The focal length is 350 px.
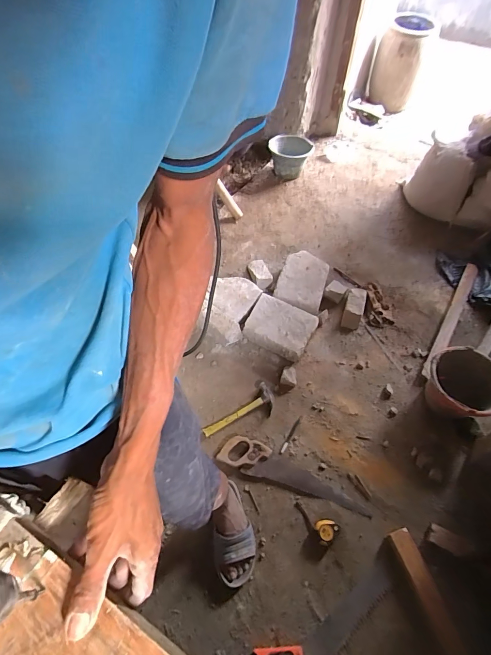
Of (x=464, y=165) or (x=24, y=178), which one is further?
(x=464, y=165)

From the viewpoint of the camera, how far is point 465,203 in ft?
6.869

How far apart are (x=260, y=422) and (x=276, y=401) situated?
0.336ft

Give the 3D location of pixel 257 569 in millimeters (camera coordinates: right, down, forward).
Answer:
(36, 705, 1005)

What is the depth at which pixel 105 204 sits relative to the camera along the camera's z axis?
0.200 meters

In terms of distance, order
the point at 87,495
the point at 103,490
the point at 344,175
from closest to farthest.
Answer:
the point at 103,490 → the point at 87,495 → the point at 344,175

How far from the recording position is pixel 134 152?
0.612ft

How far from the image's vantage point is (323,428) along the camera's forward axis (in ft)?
4.087

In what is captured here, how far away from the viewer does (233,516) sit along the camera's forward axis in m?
1.010

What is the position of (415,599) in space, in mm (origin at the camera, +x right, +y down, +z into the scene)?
(469, 751, 953)

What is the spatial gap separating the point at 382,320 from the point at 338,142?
1.652 metres

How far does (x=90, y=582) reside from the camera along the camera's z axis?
0.934 ft

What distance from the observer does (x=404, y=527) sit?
3.436 ft

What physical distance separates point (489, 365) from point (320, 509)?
0.768 metres

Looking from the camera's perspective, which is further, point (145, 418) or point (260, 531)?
point (260, 531)

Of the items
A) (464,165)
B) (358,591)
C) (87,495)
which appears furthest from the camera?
(464,165)

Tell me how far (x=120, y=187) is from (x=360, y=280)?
5.378ft

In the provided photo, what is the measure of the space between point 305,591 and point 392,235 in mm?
1753

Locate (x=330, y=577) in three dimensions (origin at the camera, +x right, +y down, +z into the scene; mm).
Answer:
(249, 728, 1004)

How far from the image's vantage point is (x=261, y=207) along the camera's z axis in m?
2.060

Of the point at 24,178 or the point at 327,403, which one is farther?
the point at 327,403

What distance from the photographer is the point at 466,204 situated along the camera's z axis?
208.7 centimetres

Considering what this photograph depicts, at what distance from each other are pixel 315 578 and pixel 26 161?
1.205 metres
